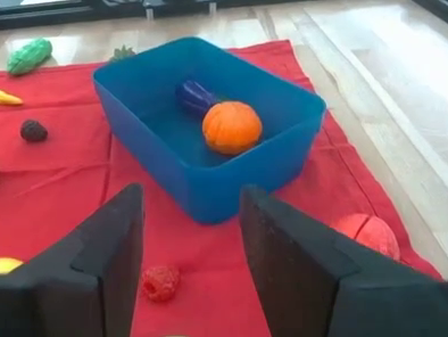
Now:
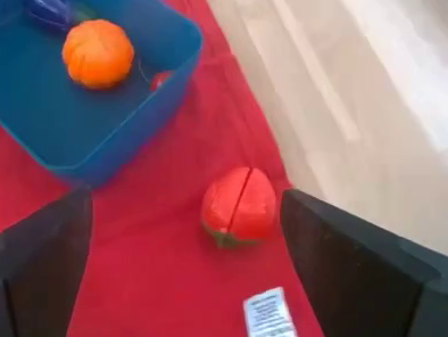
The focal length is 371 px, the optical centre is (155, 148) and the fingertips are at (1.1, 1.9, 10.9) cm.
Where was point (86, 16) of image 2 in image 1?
[226, 100]
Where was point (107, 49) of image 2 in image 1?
[240, 118]
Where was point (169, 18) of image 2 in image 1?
[296, 97]
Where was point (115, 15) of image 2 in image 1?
[248, 101]
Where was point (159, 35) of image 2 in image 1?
[284, 110]
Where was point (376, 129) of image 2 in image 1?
out of view
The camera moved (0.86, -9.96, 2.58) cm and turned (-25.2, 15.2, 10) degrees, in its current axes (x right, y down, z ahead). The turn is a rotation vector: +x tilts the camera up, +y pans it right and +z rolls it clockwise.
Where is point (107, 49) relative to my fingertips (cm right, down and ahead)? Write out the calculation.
In image 1: (240, 118)
Lens distortion: small
With the camera's turn undone = (240, 118) rotated by (25.2, -15.2, -10) degrees = (121, -70)
Parallax in y = -70 − 49 = -119 px
Pixels from centre = -70 − 148 = -218 px
Depth = (focal length × move down − pixels from centre × move ahead) / parallax = (371 × (-9.96) − (-218) × 2.58) / (-119) = (-3695.16 − (-562.44)) / (-119) = -3132.72 / (-119) = 26.3 cm
Right of the camera = (x − centre x) × depth / focal length = (107 − 155) × 26.3 / 371 = -3.4 cm
Down from the camera = (y − centre y) × depth / focal length = (49 − 148) × 26.3 / 371 = -7.0 cm
From the fingertips = (right, down, depth) − fingertips = (-3.4, -7.0, 26.3) − (1.1, 1.9, 10.9) = (-4.5, -8.9, 15.4) cm
Between the fingers? no
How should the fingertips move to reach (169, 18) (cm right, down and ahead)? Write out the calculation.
In image 1: (296, 97)
Lens distortion: small
With the camera's turn undone = (296, 97) rotated by (25.2, -15.2, -10) degrees = (178, -103)
Parallax in y = -103 − 18 = -121 px
Pixels from centre = -103 − 148 = -251 px
Depth = (focal length × move down − pixels from centre × move ahead) / parallax = (371 × (-9.96) − (-251) × 2.58) / (-121) = (-3695.16 − (-647.58)) / (-121) = -3047.58 / (-121) = 25.2 cm
Right of the camera = (x − centre x) × depth / focal length = (169 − 155) × 25.2 / 371 = 1.0 cm
Down from the camera = (y − centre y) × depth / focal length = (18 − 148) × 25.2 / 371 = -8.8 cm
From the fingertips = (right, down, depth) − fingertips = (1.0, -8.8, 25.2) − (1.1, 1.9, 10.9) = (-0.1, -10.7, 14.3) cm
Between the fingers? no
